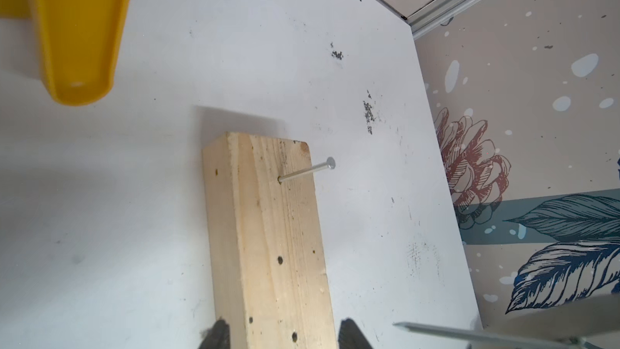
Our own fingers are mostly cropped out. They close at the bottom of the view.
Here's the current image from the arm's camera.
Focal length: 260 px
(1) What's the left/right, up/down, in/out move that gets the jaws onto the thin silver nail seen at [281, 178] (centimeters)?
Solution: left: 0.1 / up: 0.5 / forward: 10.9
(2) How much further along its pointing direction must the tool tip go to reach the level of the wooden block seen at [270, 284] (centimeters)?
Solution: 6.1
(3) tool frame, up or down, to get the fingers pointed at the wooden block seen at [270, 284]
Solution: down
